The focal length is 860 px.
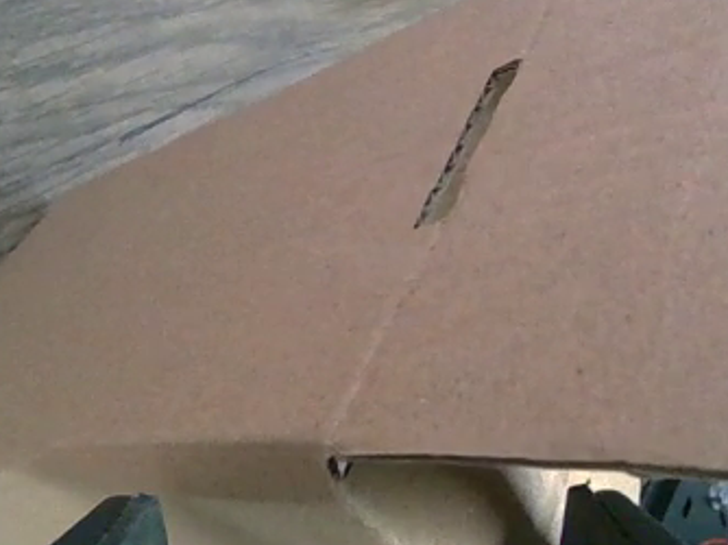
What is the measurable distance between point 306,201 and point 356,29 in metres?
0.254

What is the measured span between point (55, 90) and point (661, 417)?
9.52 inches

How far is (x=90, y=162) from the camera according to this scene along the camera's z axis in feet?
0.882

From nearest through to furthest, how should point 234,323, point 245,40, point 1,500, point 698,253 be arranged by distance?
point 698,253 < point 234,323 < point 1,500 < point 245,40

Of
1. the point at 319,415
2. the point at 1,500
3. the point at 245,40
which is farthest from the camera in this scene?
the point at 245,40

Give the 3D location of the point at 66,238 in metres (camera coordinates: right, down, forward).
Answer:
(-0.077, -0.009, 0.220)

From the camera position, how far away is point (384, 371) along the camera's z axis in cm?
9.3

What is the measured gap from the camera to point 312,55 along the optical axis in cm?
35.1

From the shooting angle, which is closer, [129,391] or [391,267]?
[391,267]

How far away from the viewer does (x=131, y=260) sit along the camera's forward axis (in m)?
0.175

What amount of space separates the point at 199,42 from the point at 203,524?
0.748 feet

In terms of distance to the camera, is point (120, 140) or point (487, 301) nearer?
point (487, 301)

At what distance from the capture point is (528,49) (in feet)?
0.412

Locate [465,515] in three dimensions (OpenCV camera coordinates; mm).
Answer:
(11, 27, 97)

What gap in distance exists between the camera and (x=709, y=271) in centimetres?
7.0

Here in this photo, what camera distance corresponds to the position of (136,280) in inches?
6.49

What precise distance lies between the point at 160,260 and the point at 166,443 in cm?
5.9

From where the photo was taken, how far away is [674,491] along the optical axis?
1.645 ft

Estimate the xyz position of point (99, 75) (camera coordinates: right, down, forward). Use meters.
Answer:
(-0.087, -0.065, 0.275)

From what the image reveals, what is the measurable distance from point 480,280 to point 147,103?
0.222m

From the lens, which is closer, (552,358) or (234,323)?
(552,358)

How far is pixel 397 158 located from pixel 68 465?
0.223 feet

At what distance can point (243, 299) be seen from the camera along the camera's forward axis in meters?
0.128
